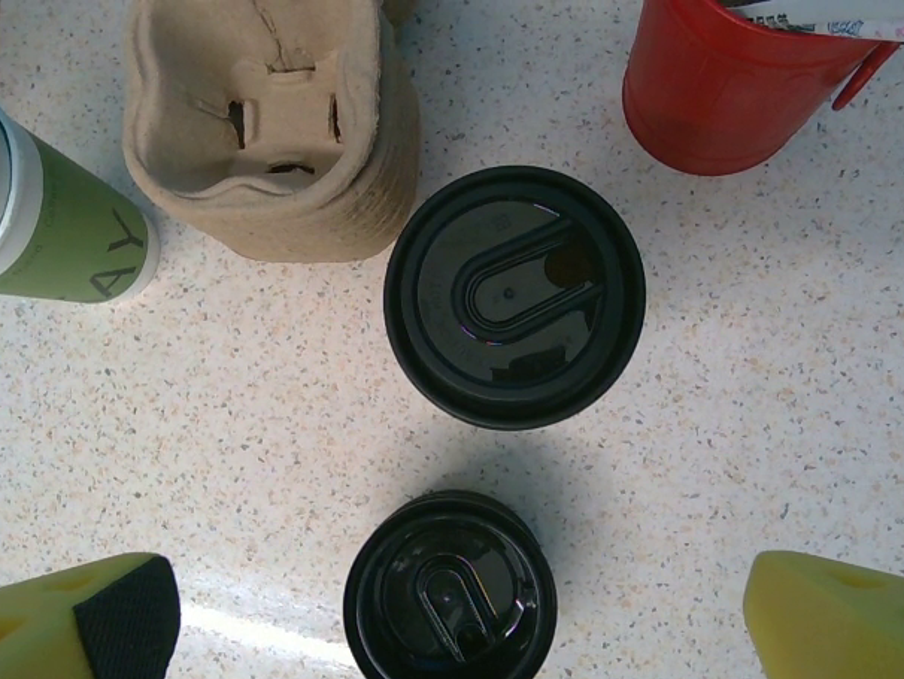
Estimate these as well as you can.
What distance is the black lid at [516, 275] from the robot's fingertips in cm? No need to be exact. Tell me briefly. My estimate: 11 cm.
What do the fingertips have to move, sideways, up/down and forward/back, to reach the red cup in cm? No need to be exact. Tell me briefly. 10 cm right, 7 cm up and 18 cm forward, gripper frame.
